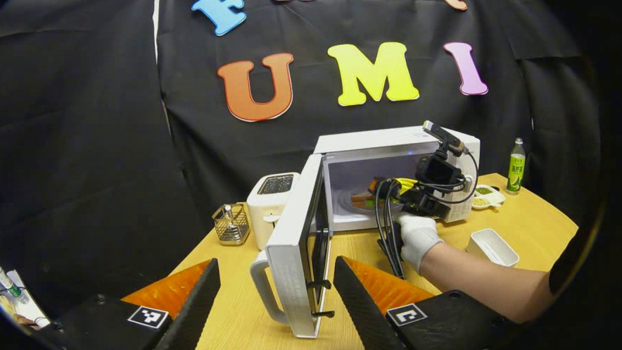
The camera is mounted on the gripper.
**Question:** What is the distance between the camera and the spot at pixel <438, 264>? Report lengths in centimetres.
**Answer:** 23.8 cm.

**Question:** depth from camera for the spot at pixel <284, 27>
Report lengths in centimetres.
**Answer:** 70.7 cm.

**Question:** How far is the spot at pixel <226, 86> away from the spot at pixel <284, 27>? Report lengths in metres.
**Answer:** 0.362 m.

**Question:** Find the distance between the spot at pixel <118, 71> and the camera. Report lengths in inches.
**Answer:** 19.1 in.

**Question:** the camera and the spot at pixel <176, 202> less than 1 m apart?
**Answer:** Yes.

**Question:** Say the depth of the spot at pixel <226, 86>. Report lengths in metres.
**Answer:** 0.748 m.

